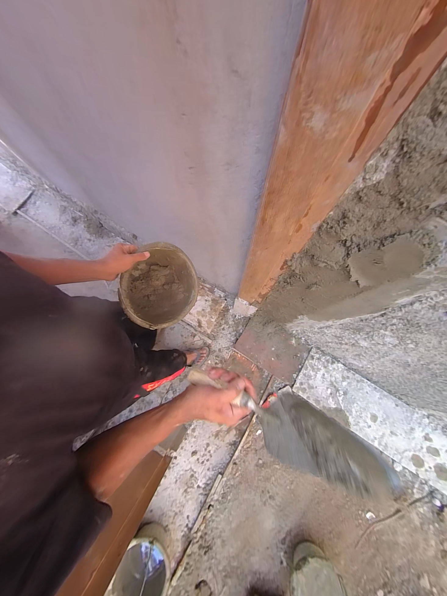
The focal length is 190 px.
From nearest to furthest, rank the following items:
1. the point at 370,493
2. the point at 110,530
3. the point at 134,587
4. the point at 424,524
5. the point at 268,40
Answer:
1. the point at 370,493
2. the point at 268,40
3. the point at 110,530
4. the point at 134,587
5. the point at 424,524

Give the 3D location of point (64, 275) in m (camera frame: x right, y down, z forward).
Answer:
(-0.363, -0.052, 0.430)

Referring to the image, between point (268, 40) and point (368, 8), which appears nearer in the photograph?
point (368, 8)

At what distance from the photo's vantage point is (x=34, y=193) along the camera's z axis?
1.651 meters

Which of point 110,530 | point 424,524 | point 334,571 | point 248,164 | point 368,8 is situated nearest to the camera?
point 368,8

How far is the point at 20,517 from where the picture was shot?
0.533 feet

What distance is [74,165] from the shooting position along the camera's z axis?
1012 mm

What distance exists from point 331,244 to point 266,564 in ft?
5.089

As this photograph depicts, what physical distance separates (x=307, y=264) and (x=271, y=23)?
45.1cm

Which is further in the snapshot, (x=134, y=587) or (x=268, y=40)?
(x=134, y=587)

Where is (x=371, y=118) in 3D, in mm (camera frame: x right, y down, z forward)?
(168, -204, 215)

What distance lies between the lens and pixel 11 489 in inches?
6.08

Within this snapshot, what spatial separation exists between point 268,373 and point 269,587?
97.7cm

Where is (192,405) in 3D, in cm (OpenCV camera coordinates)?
(-5.0, 17.7, 31.1)

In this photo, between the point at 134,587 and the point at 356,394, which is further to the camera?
the point at 356,394

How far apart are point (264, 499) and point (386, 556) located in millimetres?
681

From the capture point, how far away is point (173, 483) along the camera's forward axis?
1005 millimetres

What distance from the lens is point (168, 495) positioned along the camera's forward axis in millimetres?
979

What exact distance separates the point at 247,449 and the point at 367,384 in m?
0.814

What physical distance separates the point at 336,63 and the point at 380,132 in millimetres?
87

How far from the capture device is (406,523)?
3.344ft

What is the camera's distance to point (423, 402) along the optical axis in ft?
3.238

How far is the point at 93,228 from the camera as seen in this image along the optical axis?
1592mm
